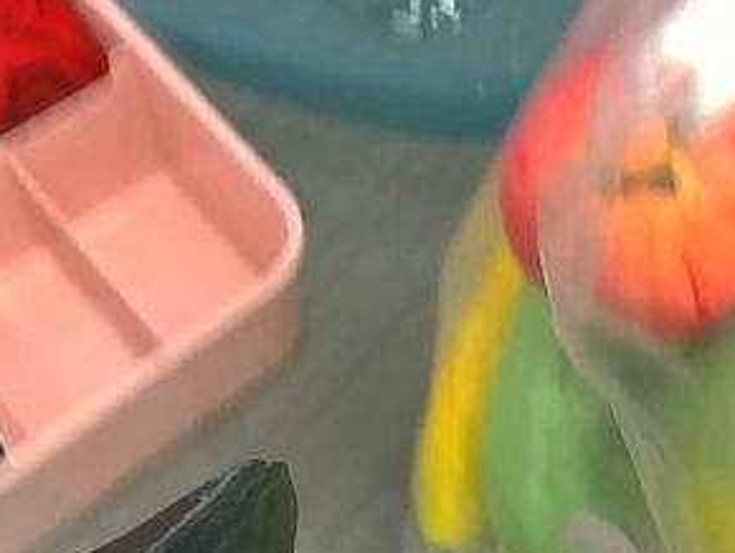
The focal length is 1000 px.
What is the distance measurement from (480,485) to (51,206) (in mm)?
248

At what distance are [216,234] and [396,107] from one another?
9.8 centimetres

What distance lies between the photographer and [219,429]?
41.1cm

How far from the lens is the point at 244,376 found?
40.0 centimetres

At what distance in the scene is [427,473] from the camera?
28.1cm

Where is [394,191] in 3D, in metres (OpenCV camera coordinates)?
(0.013, -0.038, 0.460)

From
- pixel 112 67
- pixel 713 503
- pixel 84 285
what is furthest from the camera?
pixel 84 285

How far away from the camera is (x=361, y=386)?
41.6cm

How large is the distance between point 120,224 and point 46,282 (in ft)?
0.128

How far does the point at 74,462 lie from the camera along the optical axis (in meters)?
0.354

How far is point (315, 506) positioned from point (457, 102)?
0.167 m

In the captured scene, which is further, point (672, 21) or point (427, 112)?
point (427, 112)

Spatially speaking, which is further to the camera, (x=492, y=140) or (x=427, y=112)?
(x=492, y=140)

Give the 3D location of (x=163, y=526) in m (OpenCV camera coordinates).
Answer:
(-0.024, 0.031, 0.125)

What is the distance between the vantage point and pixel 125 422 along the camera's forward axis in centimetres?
35.5

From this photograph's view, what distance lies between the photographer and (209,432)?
41.1 centimetres

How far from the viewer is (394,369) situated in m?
0.419

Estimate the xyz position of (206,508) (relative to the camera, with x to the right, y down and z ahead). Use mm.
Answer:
(-21, 30, 133)

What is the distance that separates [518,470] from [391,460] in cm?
16.2

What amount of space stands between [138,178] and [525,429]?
26.9 cm

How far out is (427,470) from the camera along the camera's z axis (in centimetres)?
28.0

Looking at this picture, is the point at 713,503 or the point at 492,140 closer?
the point at 713,503

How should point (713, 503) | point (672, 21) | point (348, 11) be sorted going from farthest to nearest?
1. point (348, 11)
2. point (713, 503)
3. point (672, 21)
